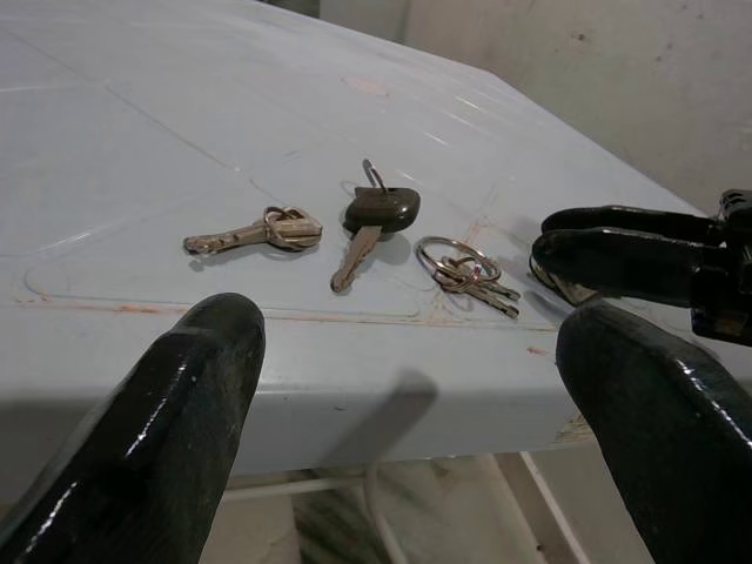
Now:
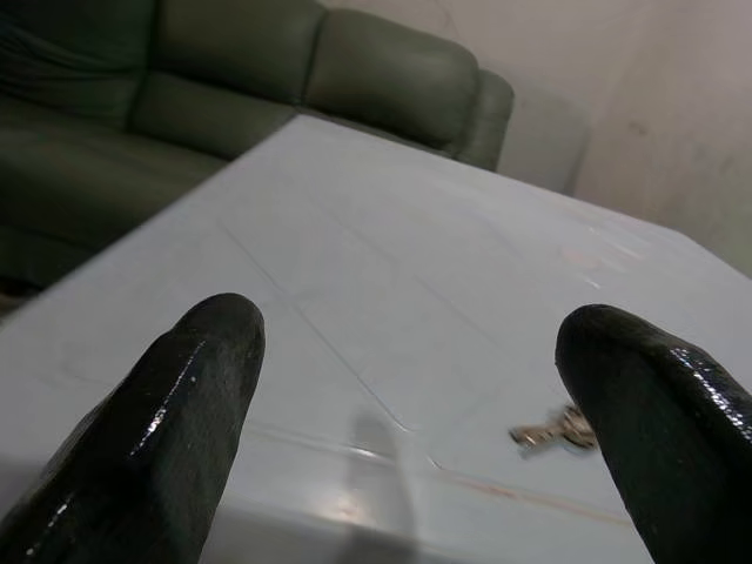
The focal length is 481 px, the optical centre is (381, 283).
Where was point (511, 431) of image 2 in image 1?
[189, 243]
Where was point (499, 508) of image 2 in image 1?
[126, 328]
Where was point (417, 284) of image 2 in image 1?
[116, 101]
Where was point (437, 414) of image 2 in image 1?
[69, 232]
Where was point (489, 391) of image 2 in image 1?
[174, 205]
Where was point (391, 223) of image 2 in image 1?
[110, 43]
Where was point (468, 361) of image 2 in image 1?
[157, 176]
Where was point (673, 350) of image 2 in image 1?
on the gripper
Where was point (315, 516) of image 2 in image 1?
out of view
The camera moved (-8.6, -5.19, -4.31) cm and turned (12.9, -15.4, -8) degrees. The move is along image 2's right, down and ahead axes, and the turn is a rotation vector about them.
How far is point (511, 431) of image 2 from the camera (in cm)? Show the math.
Same point in image 1: (189, 243)
Lens distortion: small
Corrected for the turn = (189, 243) rotated by (-12.9, 15.4, 8) degrees = (327, 335)
Disparity in x = 327 − 511 = -184 px
Pixels from centre = 327 − 381 = -54 px
Depth = (focal length × move right − pixels from centre × move ahead) / disparity = (481 × (-8.6) − (-54) × (-4.31)) / (-184) = (-4136.6 − 232.74) / (-184) = -4369.34 / (-184) = 23.7 cm
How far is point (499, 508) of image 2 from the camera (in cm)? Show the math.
Same point in image 1: (126, 328)
Lens distortion: small
Corrected for the turn = (126, 328) rotated by (-12.9, 15.4, 8) degrees = (257, 406)
Disparity in x = 257 − 499 = -242 px
Pixels from centre = 257 − 381 = -124 px
Depth = (focal length × move right − pixels from centre × move ahead) / disparity = (481 × (-8.6) − (-124) × (-4.31)) / (-242) = (-4136.6 − 534.44) / (-242) = -4671.04 / (-242) = 19.3 cm
